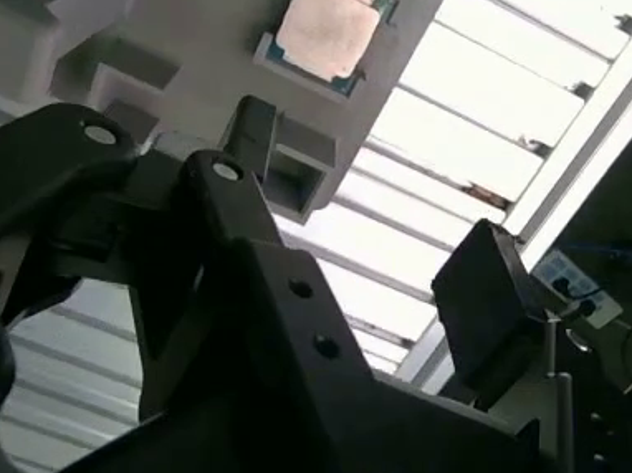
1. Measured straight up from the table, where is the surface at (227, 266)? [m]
The surface at (227, 266) is 0.271 m above the table.
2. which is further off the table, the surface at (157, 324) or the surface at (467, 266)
Of the surface at (157, 324) and the surface at (467, 266), the surface at (157, 324) is higher.
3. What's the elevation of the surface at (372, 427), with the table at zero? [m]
Relative to the table, the height of the surface at (372, 427) is 0.296 m.
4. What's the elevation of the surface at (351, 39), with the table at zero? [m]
Relative to the table, the height of the surface at (351, 39) is 0.019 m.
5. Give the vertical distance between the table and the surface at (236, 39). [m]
Measured up from the table, the surface at (236, 39) is at 0.000 m.
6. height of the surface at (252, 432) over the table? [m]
Relative to the table, the height of the surface at (252, 432) is 0.293 m.
